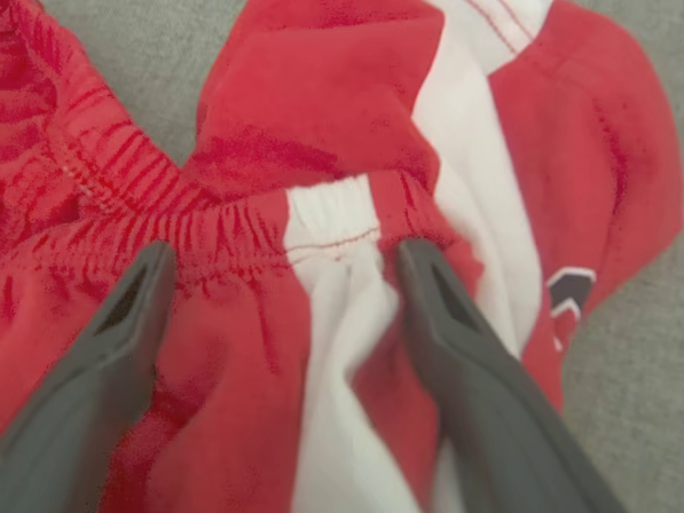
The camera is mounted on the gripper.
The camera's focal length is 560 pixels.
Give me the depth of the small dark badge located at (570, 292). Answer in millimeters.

108

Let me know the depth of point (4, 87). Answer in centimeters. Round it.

14

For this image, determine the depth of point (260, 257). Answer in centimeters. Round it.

11

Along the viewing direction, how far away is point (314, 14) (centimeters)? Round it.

13

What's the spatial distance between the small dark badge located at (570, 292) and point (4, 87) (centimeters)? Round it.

14

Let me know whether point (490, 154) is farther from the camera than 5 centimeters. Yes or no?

Yes.

